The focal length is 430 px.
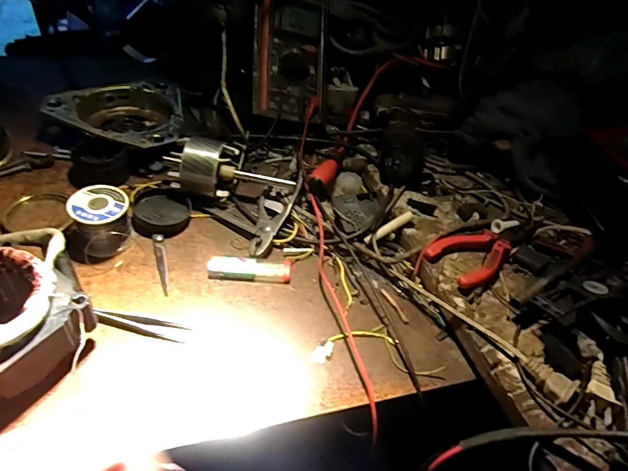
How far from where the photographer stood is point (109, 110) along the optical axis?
1.930ft

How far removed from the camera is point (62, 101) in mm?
539

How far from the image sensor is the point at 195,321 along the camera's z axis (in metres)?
0.40

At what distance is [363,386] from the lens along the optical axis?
0.38 meters

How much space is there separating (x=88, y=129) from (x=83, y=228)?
158 mm

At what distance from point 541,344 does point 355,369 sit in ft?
0.56

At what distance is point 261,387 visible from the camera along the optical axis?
0.39 metres

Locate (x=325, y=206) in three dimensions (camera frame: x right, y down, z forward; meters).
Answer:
(0.014, -0.034, 0.504)

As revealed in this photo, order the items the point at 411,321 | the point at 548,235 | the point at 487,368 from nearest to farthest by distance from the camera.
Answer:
the point at 487,368, the point at 411,321, the point at 548,235

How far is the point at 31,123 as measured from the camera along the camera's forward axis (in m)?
0.54

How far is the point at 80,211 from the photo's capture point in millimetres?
405

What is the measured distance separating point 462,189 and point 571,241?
137 mm

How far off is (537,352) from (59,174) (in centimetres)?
53.7

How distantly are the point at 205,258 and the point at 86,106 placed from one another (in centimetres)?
28.3

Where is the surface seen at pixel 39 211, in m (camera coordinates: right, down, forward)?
(-0.293, -0.025, 0.461)

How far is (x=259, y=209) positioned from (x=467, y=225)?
0.784 ft

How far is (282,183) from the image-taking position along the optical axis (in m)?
0.51

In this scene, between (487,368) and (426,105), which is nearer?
(487,368)

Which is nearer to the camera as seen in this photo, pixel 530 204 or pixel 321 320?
pixel 321 320

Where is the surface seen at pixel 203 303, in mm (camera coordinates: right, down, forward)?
(-105, 65, 411)

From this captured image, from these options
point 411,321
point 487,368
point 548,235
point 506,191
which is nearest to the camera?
point 487,368

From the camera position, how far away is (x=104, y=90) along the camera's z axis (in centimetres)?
58.2

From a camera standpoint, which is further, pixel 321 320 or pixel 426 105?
pixel 426 105
